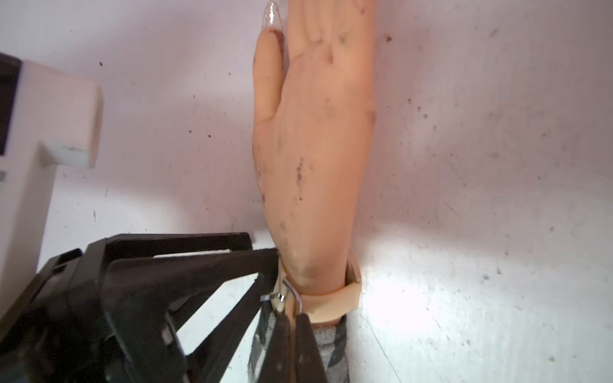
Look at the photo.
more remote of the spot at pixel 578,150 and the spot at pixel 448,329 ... spot at pixel 448,329
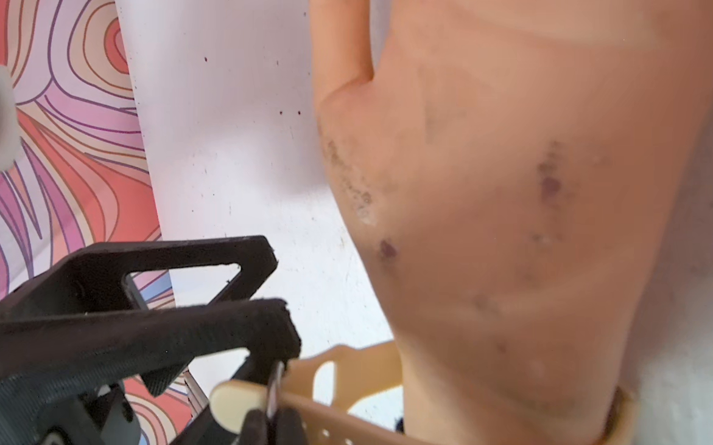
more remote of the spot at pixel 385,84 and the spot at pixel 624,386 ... spot at pixel 624,386
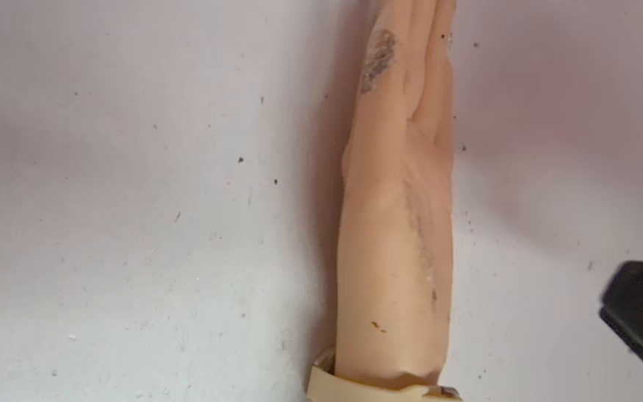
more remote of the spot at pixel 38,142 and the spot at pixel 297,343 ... spot at pixel 297,343
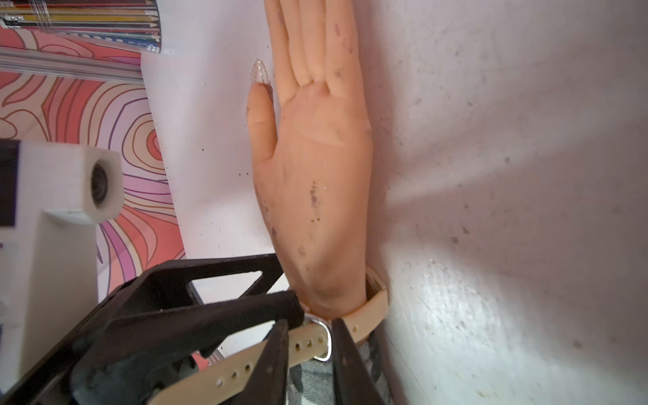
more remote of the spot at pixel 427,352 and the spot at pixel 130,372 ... spot at pixel 427,352
